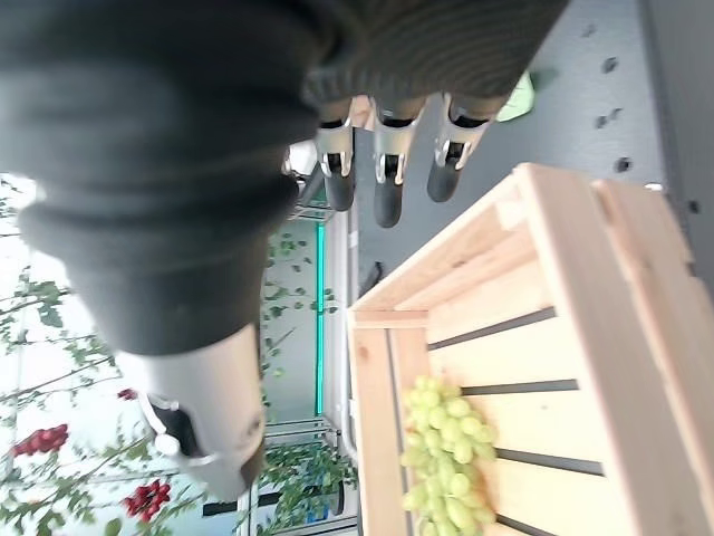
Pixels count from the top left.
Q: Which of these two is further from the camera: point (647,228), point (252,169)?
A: point (647,228)
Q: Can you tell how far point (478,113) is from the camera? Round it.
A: roughly 11 centimeters
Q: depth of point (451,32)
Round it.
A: roughly 7 centimeters
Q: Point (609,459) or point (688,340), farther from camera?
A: point (688,340)
